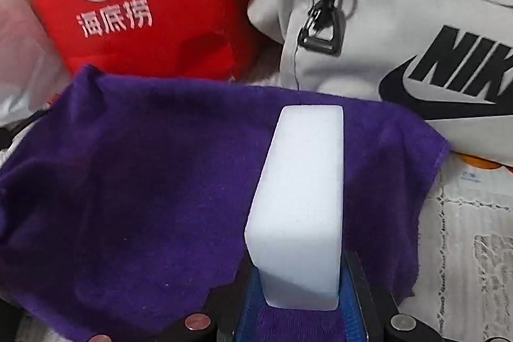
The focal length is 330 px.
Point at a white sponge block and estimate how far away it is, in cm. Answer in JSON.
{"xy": [295, 222], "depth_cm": 10.0}
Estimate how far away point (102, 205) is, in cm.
21.5
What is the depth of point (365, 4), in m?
0.19
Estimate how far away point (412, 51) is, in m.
0.19
